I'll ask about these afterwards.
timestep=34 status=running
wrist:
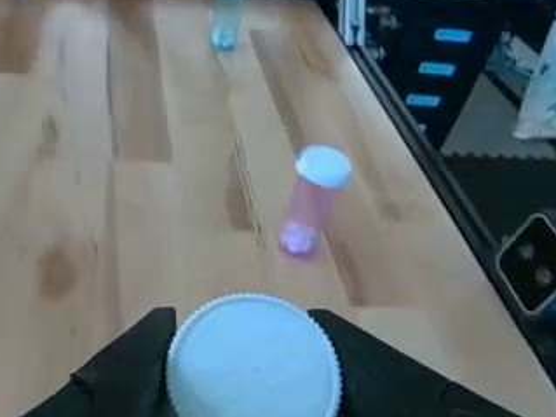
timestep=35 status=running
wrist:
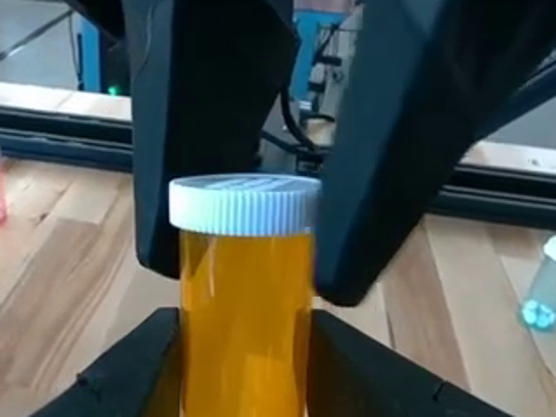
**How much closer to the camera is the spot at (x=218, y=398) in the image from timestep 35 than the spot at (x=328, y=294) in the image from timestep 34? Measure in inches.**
8.9

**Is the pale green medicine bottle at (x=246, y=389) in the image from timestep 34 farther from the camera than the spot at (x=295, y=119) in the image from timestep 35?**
no

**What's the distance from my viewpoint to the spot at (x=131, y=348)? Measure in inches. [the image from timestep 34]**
3.2

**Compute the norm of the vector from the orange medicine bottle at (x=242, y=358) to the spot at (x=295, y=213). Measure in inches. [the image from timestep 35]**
1.0

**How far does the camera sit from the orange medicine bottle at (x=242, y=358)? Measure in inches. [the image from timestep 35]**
3.5

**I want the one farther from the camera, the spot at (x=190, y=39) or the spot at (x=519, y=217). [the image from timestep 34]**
spot at (x=519, y=217)

